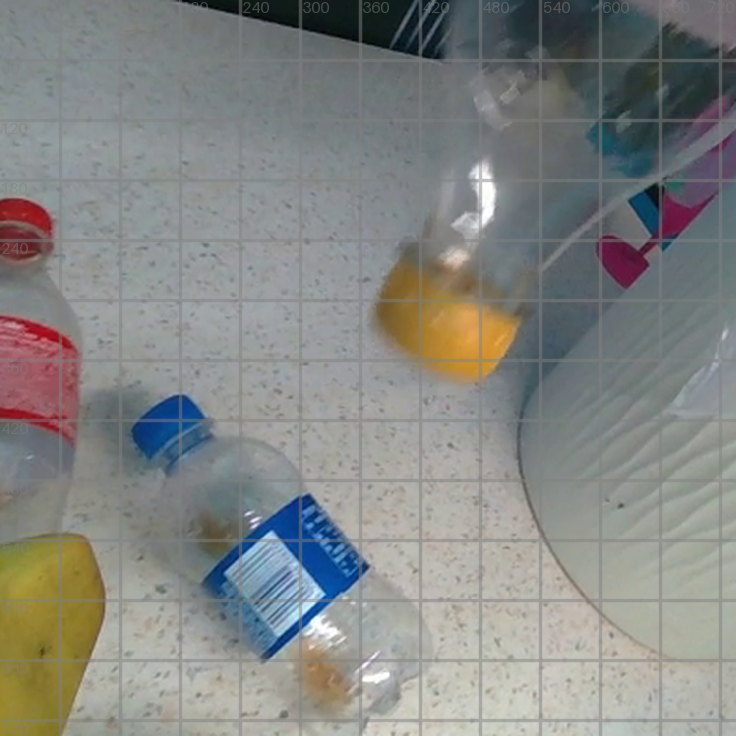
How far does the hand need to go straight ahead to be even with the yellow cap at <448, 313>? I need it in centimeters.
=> 6.3cm
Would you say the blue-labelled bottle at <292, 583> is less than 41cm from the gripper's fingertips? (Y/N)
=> Y
